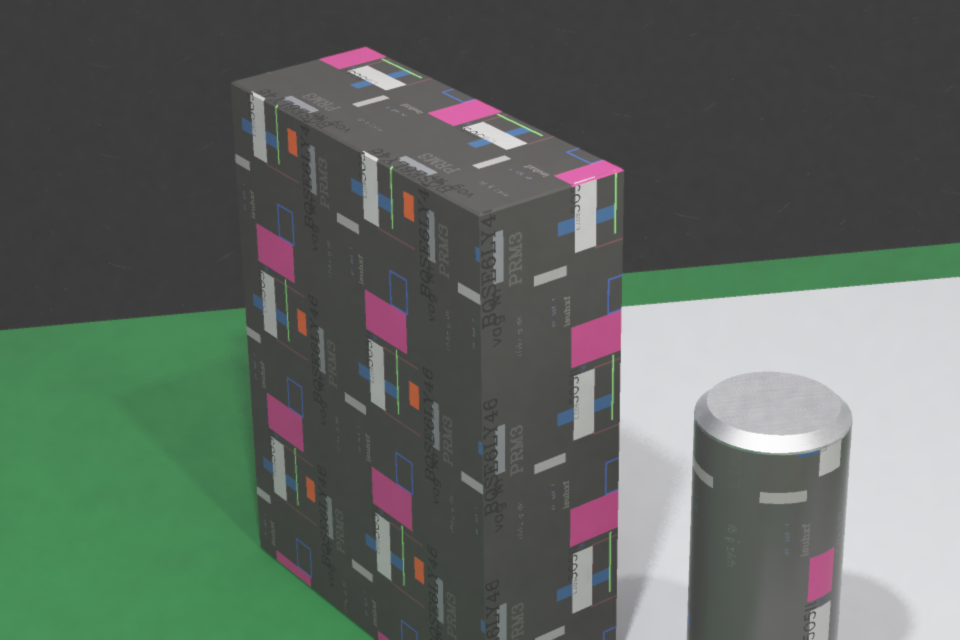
What's the distance from my viewpoint to the box seen at (431,353) (centimeters)? Answer: The distance from the camera to the box seen at (431,353) is 79.6 cm.
Could you check if the spot at pixel (758,169) is closer to the camera than 130 cm? Answer: no
What is the depth value of the spot at pixel (711,639) (centimeters)? Answer: The spot at pixel (711,639) sits 79.9 cm from the camera.
What's the length of the vector from the box seen at (431,353) to the spot at pixel (711,639) (centimeters)? Answer: A straight line from the box seen at (431,353) to the spot at pixel (711,639) would be 13.9 cm long.
